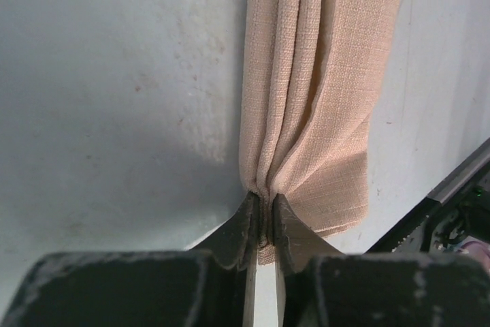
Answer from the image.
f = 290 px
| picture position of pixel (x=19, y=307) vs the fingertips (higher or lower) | lower |
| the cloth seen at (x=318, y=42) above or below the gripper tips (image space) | above |
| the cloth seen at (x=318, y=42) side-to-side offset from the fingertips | 2 cm to the right |
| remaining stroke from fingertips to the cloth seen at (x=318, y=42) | 4 cm |
